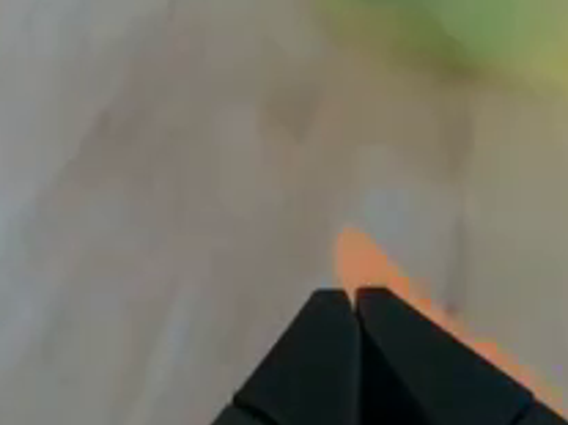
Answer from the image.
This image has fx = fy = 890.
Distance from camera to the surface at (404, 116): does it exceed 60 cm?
No.
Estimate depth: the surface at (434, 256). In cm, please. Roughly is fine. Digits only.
22
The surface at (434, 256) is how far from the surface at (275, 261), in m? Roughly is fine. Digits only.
0.05
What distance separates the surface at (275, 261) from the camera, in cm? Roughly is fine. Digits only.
20
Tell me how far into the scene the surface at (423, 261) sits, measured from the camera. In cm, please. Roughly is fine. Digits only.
22
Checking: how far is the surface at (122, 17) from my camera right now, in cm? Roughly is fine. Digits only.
22
